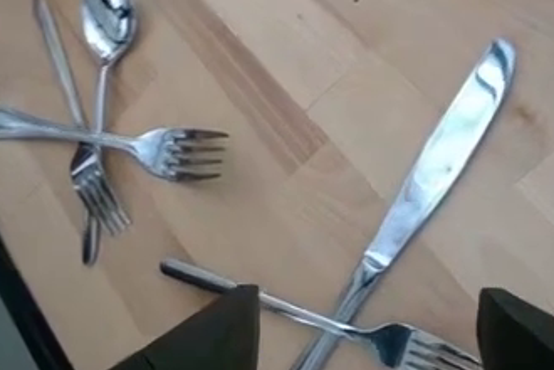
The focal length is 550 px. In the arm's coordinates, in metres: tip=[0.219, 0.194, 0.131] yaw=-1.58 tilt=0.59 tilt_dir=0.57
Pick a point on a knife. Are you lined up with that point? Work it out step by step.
Knife: at (427, 209)
Going straight down, the gripper lands at: (454, 291)
Error right in the image ~ -0.011 m
Error up in the image ~ 0.037 m
Image right, in the arm's axes = (cos(yaw), sin(yaw)) = (cos(-1.58), sin(-1.58)) = (-0.009, -1.000)
Image up, in the arm's axes = (-sin(yaw), cos(yaw)) = (1.000, -0.009)
Move = error right * image right + error up * image up = -0.011 * (-0.009, -1.000) + 0.037 * (1.000, -0.009) = (0.037, 0.011) m
Target = tip + move = (0.219, 0.194) + (0.037, 0.011) = (0.256, 0.205) m
Length of the move = sqrt(0.037**2 + 0.011**2) = 0.039 m
Lined up (within 0.02 m)? 0.039 >= 0.02, so no
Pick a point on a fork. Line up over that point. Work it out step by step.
Fork: at (368, 333)
Going straight down, the gripper lands at: (454, 291)
Error right in the image ~ -0.038 m
Error up in the image ~ -0.019 m
Image right, in the arm's axes = (cos(yaw), sin(yaw)) = (cos(-1.58), sin(-1.58)) = (-0.009, -1.000)
Image up, in the arm's axes = (-sin(yaw), cos(yaw)) = (1.000, -0.009)
Move = error right * image right + error up * image up = -0.038 * (-0.009, -1.000) + (-0.019) * (1.000, -0.009) = (-0.019, 0.038) m
Target = tip + move = (0.219, 0.194) + (-0.019, 0.038) = (0.200, 0.232) m
Length of the move = sqrt((-0.019)**2 + 0.038**2) = 0.042 m
Lined up before the move (within 0.02 m)? 0.042 >= 0.02, so no
